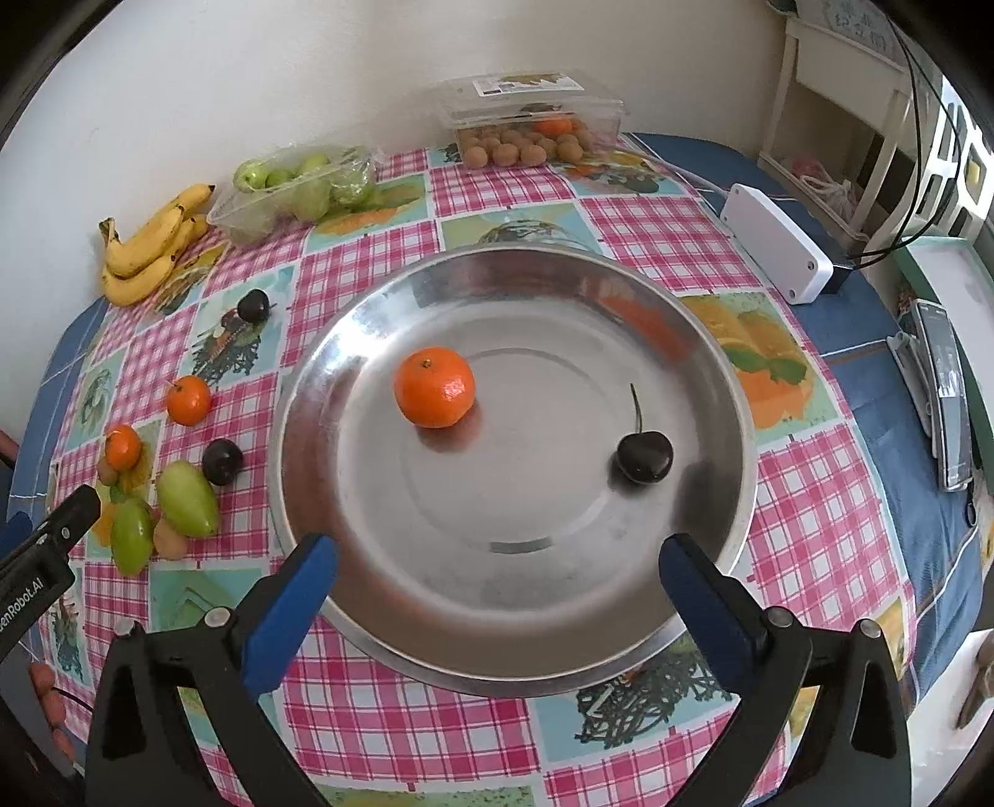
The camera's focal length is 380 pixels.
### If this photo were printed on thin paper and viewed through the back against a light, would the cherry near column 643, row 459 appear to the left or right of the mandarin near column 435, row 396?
left

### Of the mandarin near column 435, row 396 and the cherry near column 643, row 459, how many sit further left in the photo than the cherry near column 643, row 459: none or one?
one

